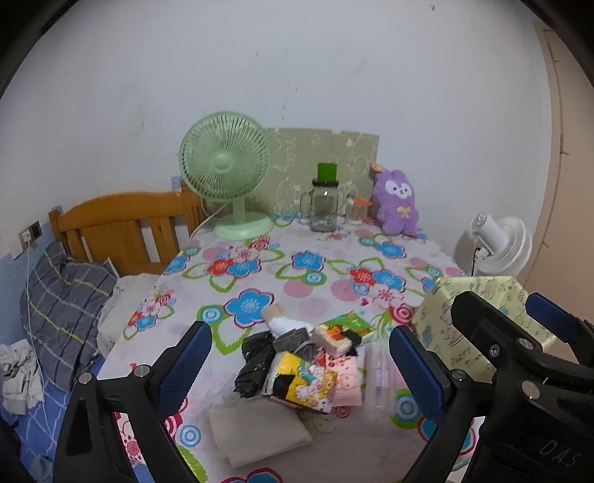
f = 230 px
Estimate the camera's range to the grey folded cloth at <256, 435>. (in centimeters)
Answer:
18.4
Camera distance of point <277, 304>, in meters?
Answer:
0.347
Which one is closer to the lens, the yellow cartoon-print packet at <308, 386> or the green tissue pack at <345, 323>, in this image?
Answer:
yellow cartoon-print packet
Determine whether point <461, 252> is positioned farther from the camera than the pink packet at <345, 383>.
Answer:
yes
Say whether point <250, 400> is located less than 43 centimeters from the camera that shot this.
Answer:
yes
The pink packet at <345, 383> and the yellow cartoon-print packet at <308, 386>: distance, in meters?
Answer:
0.059
